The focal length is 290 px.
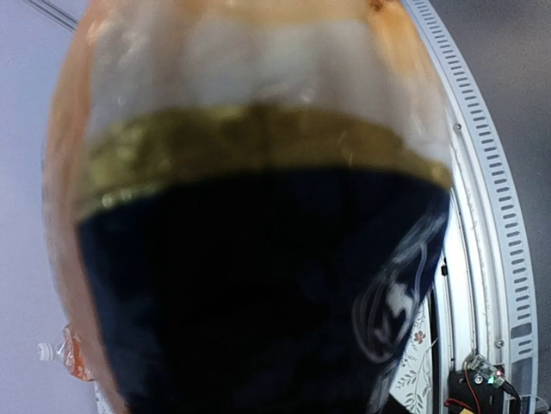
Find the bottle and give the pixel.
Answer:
[257, 259]

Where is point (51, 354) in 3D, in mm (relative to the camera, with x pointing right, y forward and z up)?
(-353, 332, -240)

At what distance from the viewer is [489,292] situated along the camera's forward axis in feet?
0.875

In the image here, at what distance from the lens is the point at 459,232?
300mm

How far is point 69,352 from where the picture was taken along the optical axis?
365mm

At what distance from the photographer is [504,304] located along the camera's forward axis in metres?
0.253

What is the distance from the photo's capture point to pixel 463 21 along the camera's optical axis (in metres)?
0.343

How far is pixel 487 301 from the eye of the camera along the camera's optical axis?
26.5 centimetres

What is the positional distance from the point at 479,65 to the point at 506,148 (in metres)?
0.136

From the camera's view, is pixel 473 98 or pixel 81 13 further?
pixel 81 13

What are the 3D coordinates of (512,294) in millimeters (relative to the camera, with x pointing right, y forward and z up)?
(280, 252, -106)

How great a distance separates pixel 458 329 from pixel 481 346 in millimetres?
38

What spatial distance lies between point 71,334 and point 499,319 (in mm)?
623

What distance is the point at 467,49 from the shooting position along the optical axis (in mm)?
333

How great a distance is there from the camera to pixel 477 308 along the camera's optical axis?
0.269 m

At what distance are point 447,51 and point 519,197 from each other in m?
0.238

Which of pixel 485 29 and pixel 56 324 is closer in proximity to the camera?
pixel 485 29
